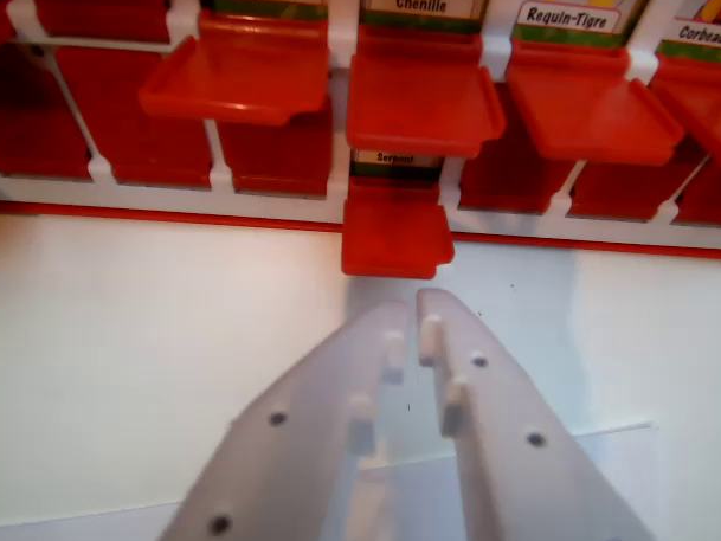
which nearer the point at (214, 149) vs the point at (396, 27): the point at (396, 27)
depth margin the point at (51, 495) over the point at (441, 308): 51 mm
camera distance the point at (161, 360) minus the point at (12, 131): 35 mm
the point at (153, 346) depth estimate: 137 mm
